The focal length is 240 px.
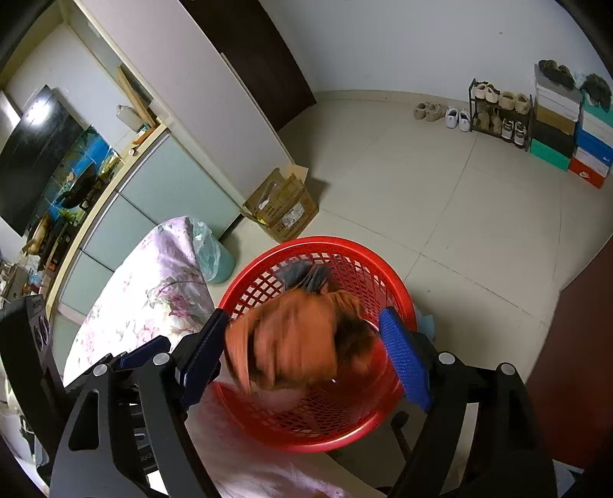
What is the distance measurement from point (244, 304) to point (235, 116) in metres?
0.892

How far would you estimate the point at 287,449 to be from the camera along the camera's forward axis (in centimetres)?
14.2

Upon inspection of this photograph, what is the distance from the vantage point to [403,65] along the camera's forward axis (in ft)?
3.861

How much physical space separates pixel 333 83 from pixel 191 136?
163.8 cm

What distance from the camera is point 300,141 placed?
167.4cm

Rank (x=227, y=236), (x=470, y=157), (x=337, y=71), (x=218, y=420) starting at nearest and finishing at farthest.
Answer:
(x=218, y=420)
(x=470, y=157)
(x=227, y=236)
(x=337, y=71)

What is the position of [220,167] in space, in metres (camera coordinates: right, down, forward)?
(-0.359, -0.359, 0.929)

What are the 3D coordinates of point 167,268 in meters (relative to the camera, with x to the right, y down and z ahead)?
(-0.220, 0.028, 0.335)

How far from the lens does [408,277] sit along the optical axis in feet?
2.742

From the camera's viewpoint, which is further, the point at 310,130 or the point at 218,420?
the point at 310,130

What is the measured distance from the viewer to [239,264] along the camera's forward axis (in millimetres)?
1257

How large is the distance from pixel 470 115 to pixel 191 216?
5.744 feet

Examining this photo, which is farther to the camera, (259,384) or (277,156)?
(277,156)

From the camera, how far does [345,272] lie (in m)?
0.252

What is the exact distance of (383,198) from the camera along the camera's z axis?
107.9 cm

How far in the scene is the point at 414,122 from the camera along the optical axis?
50.10 inches

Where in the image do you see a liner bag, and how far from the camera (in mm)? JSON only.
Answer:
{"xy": [215, 253], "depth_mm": 1116}

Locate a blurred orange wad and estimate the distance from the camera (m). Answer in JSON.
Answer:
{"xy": [291, 344], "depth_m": 0.109}

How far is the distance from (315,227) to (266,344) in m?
1.067
